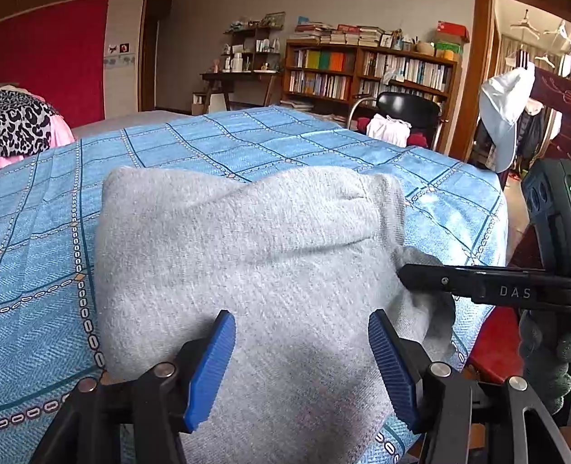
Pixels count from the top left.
nearer the camera, the black chair near 405,111 or the bookshelf near 369,75 ... black chair
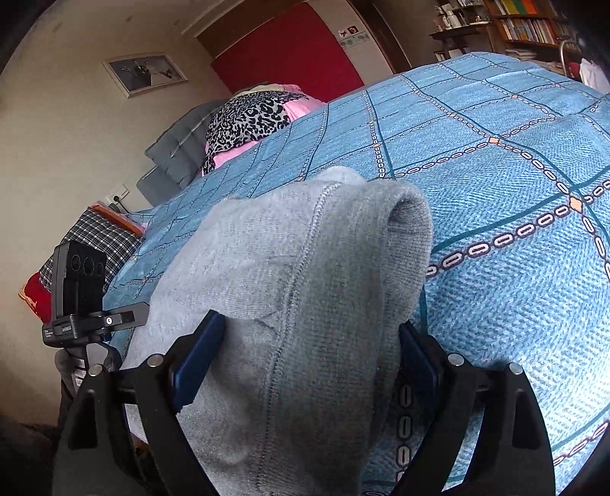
nearer the camera, the pants near 305,267 or pixel 435,243 ... pants near 305,267
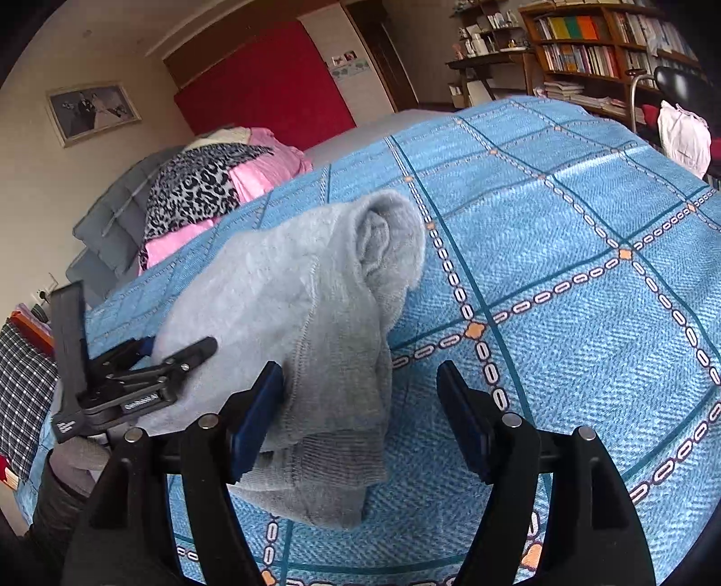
nearer the camera, pixel 397,453 or pixel 150,402 ... pixel 397,453
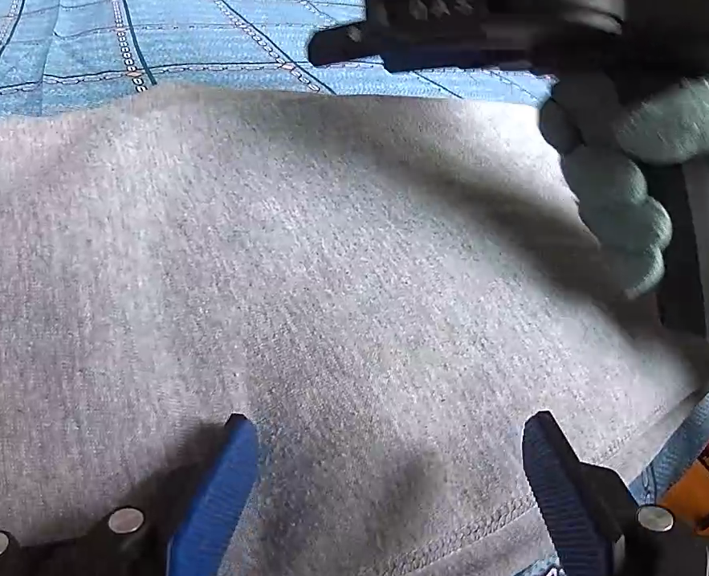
nearer the camera, the blue patterned bedspread near 20,28 or pixel 142,10 ... blue patterned bedspread near 20,28
